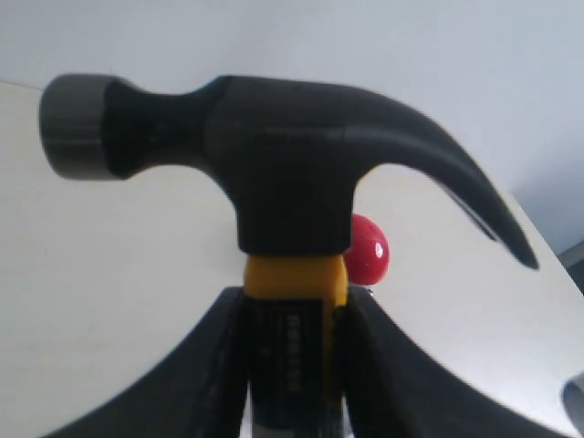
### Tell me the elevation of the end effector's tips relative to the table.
The tips are 25cm up.

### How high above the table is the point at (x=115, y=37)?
Its height is 8cm.

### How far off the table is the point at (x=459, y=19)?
It's 25cm up.

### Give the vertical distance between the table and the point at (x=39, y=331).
Its height is 0cm.

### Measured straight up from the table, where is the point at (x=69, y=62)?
It's 4cm up.

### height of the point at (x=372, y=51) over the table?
Its height is 17cm.

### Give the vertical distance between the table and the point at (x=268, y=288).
Its height is 27cm.

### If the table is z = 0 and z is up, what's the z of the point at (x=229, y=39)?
It's 12cm up.

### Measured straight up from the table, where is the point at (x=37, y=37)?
Its height is 6cm.

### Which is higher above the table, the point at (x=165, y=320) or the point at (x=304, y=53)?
The point at (x=304, y=53) is higher.

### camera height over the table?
It's 35cm up.

